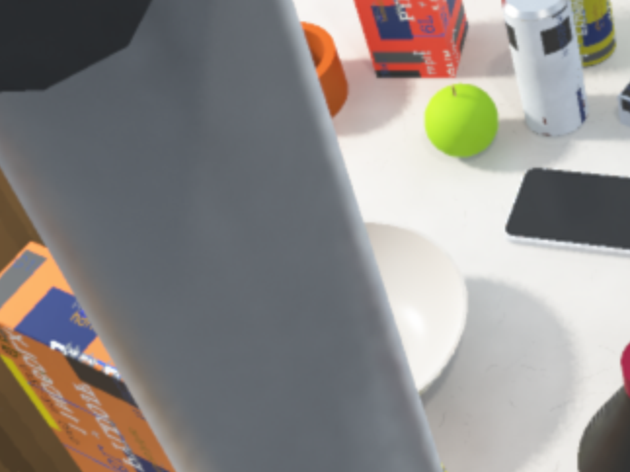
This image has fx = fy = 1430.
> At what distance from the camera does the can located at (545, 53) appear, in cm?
about 109.3 cm
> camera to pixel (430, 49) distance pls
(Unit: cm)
about 122.3 cm
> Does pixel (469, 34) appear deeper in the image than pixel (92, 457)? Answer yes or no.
yes
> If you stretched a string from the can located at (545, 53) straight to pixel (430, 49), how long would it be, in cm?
about 15.3 cm
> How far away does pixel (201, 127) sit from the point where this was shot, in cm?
about 32.4 cm
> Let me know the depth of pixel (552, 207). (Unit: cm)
about 110.3 cm
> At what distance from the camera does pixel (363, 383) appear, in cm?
about 41.3 cm
